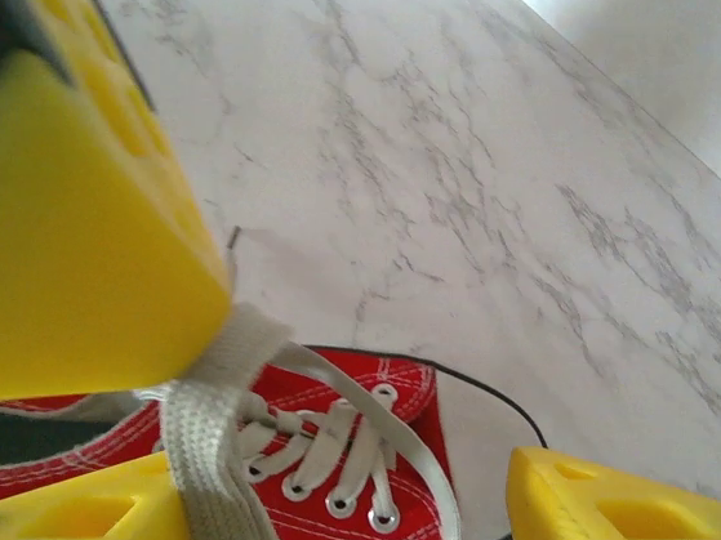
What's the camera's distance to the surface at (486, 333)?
About 26.7 centimetres
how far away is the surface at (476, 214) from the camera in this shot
About 31.4 centimetres
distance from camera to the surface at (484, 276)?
About 28.8 centimetres
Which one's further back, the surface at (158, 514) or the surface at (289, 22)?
The surface at (289, 22)
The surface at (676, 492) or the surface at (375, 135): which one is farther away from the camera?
The surface at (375, 135)
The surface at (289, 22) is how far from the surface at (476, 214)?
About 19.7 centimetres
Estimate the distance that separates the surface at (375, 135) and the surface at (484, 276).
About 11.5 centimetres
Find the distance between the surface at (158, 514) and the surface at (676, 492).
About 7.2 centimetres
